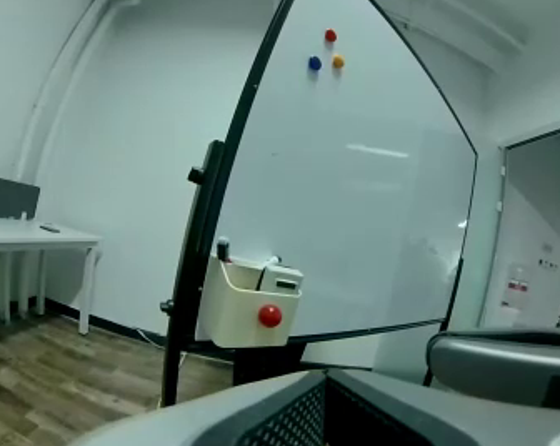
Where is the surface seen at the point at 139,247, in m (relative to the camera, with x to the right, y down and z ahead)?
(-1.044, 0.162, 1.772)

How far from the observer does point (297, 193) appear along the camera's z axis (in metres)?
0.462

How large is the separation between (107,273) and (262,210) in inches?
74.34

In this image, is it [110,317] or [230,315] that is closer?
[230,315]

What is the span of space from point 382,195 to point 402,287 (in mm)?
318

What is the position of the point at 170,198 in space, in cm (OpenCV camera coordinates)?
(-79.3, -18.2, 179.8)

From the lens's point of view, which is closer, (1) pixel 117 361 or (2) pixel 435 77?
(1) pixel 117 361

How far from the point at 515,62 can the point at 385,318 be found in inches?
116.76

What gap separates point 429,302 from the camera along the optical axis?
0.856 meters

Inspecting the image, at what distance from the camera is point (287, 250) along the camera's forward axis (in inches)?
17.99

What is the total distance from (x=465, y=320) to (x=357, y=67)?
2186mm

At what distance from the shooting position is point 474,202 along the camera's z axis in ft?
5.800

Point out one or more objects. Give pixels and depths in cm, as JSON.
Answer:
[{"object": "box", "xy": [239, 305], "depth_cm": 30.3}]

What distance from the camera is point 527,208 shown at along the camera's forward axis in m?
1.673

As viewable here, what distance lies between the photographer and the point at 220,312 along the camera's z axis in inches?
11.96

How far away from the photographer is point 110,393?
1.102m

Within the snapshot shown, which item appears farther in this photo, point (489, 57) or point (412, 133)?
point (489, 57)

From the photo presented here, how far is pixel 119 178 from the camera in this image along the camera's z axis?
174.9 centimetres
